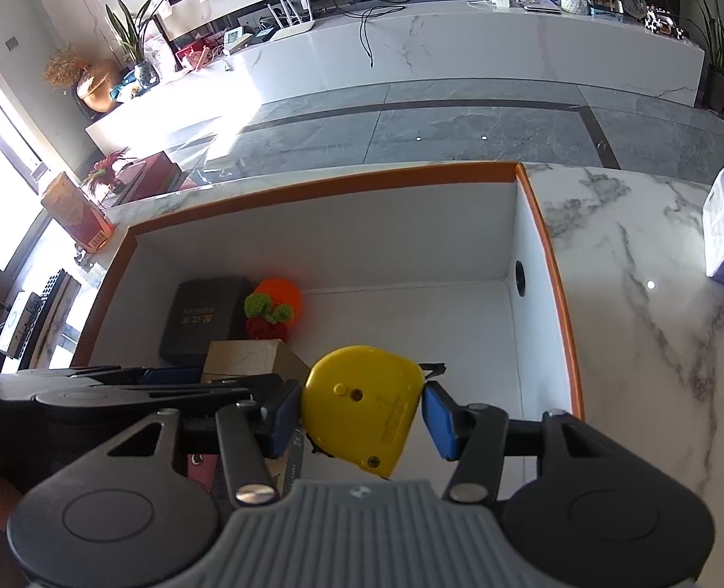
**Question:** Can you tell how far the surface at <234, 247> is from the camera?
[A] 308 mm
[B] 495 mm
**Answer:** [A]

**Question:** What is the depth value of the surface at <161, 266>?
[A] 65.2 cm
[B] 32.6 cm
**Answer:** [B]

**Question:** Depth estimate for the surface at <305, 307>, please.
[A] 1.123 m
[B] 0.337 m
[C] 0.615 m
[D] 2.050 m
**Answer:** [B]

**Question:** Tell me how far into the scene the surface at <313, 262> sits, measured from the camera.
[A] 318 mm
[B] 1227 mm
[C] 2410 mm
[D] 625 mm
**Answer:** [A]

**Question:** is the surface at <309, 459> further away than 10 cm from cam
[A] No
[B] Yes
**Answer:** [B]

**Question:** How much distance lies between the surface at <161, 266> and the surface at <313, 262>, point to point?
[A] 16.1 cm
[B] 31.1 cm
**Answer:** [A]

